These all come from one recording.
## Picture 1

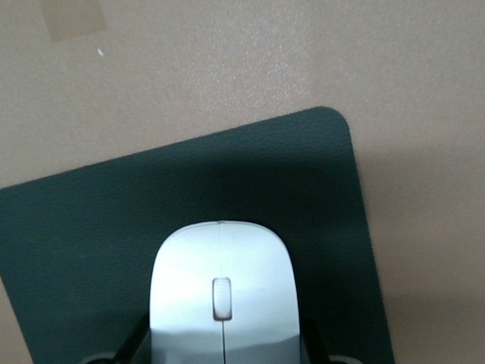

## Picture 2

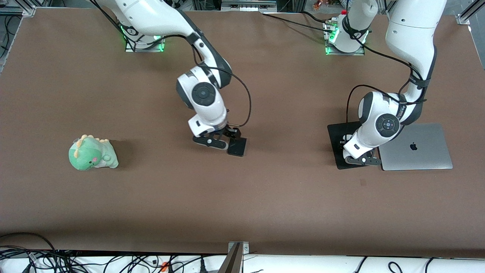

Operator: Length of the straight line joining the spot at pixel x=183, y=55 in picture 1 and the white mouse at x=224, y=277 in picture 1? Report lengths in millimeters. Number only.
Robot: 87
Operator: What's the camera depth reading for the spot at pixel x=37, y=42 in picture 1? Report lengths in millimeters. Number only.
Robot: 148
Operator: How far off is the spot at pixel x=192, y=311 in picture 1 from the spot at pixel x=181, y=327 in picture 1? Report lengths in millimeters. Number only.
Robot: 7
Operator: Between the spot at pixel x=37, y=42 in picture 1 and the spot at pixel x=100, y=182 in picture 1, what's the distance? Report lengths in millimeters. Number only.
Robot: 60
